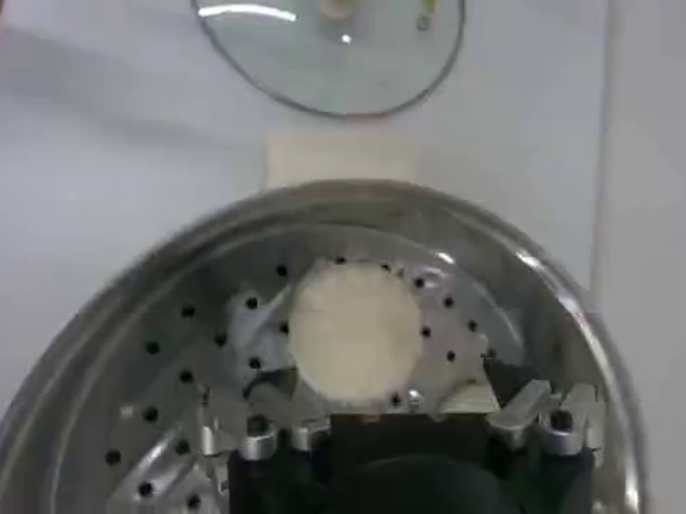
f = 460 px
What's the z-distance of the spot at pixel (284,176) from the camera, in mm? Roughly is fine. 217 millimeters
How far off is the spot at pixel (120,70) from whoever took this picture, in mm? Roughly is fine. 408 millimeters
Give me the range from the camera to the spot at pixel (632,444). Give it in mm. Roughly is fine. 220 millimeters
In this image, which is closer: the spot at pixel (641,254) or the spot at pixel (90,397)? the spot at pixel (90,397)
How far is the spot at pixel (539,314) from where the picture was taken, in mm? Roughly is fine. 247 millimeters
The spot at pixel (182,377) is how far from the camera, in mm? Roughly is fine. 243 millimeters
For the log: distance between the spot at pixel (182,377) and the spot at pixel (120,70), in mm? Roughly is fine. 300 millimeters
